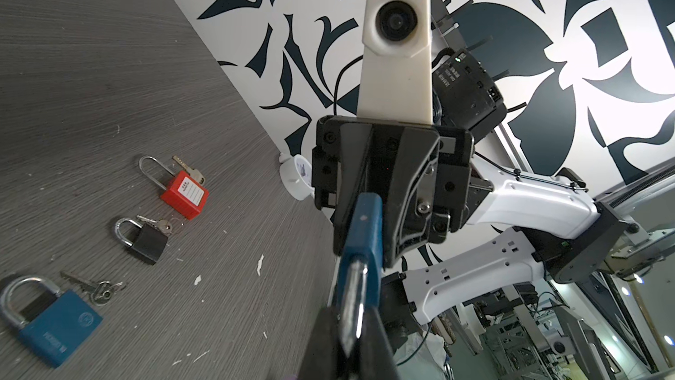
If a portrait-mode effect kept the foreground crisp and blurred the background, which of the red padlock at (184, 194) or the silver shackle at (352, 301) would end up blurrier?
the red padlock
Always grabbing the leftmost remaining item in view, which of the black padlock at (146, 238) or the silver shackle at (352, 301) gets picked second?
the silver shackle
If the picture were mirrored vertically, on which side of the silver shackle at (352, 301) would the red padlock at (184, 194) show up, right or left?
left
A shout from the camera bounces off each object. Which of the black padlock at (146, 238) or the silver shackle at (352, 301) sends its echo back quicker?
the silver shackle
Does a rightward nudge carry the red padlock at (184, 194) away from the centre or toward the centre of the image?
toward the centre
